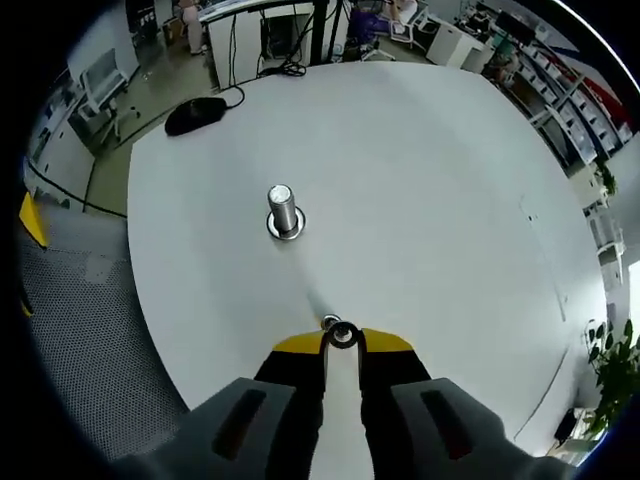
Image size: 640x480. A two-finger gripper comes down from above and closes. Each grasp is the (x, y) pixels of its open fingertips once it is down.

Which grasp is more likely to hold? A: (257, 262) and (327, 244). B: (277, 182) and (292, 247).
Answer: B

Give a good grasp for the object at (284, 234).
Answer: [[259, 215], [306, 203]]

